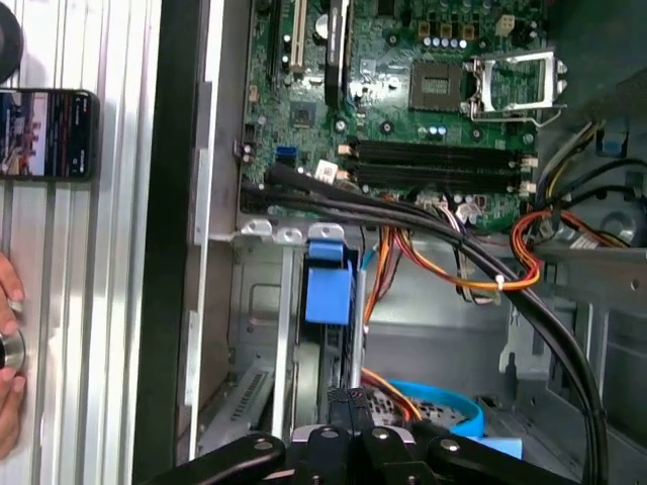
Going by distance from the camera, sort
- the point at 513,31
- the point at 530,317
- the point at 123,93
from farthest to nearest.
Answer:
the point at 123,93 > the point at 513,31 > the point at 530,317

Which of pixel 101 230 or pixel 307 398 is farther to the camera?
pixel 101 230

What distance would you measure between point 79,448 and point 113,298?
0.460 ft

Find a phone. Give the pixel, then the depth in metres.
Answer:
[45, 134], 0.345 metres

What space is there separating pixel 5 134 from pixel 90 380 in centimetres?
23.0

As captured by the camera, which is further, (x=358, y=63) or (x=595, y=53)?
(x=358, y=63)

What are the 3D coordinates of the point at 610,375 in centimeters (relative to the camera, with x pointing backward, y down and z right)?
(-29.2, 9.5, 21.2)

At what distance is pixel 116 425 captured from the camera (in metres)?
0.359

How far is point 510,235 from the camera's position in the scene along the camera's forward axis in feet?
1.000

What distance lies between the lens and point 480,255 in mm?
269

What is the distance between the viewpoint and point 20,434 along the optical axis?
358 mm

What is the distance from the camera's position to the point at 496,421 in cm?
30.4

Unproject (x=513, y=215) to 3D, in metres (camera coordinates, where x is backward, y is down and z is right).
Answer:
(-0.333, -0.026, 0.158)

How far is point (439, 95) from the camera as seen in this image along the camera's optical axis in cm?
33.3

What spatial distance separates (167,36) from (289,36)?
0.563 feet

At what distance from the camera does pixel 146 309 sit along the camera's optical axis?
7.14 inches

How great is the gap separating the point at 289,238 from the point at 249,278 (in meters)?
0.167

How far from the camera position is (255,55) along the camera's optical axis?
33.8cm
